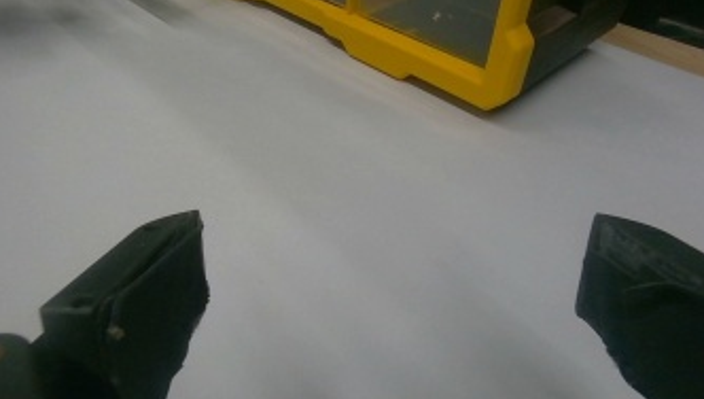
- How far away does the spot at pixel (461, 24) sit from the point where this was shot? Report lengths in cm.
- 27.5 cm
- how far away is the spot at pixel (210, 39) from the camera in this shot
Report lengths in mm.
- 357 mm
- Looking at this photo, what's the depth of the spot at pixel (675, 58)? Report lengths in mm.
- 364 mm
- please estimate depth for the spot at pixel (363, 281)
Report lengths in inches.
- 7.7 in
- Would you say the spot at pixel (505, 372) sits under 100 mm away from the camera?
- No
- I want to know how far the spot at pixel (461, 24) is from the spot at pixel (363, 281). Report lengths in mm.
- 169 mm
